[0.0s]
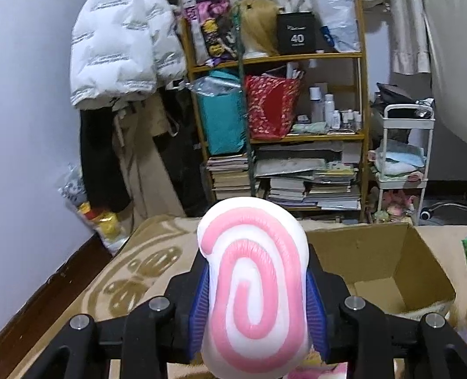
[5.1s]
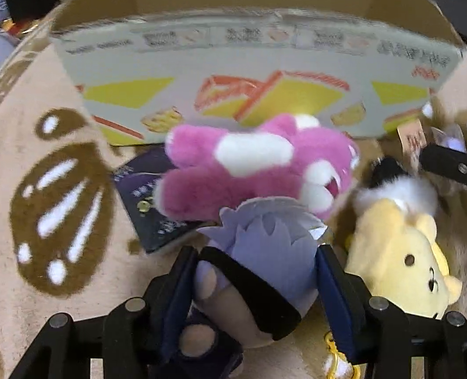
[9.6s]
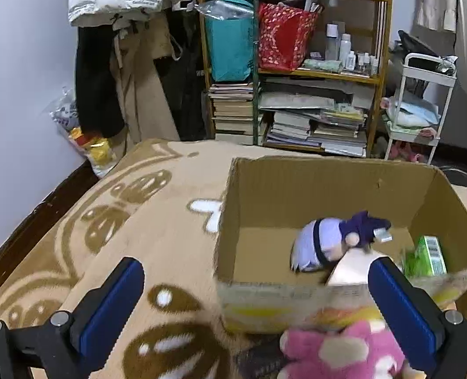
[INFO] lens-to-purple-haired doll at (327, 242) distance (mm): 252
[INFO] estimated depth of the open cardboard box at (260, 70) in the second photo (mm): 134
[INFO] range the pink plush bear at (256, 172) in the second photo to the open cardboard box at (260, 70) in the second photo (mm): 54
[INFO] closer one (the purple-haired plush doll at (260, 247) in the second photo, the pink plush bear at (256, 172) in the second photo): purple-haired plush doll
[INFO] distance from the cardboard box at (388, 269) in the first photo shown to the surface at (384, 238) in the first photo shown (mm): 64
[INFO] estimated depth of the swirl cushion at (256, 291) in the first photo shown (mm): 99
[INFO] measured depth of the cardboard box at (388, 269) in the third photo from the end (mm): 350
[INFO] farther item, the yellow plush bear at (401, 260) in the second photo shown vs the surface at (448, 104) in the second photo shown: surface at (448, 104) in the second photo shown
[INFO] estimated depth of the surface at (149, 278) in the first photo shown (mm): 472
